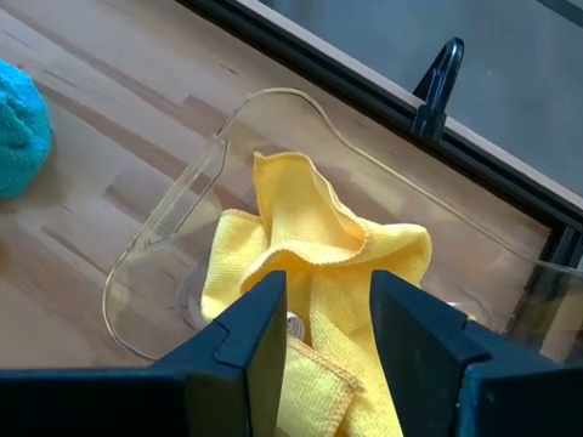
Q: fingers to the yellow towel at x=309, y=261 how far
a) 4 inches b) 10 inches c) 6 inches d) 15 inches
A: a) 4 inches
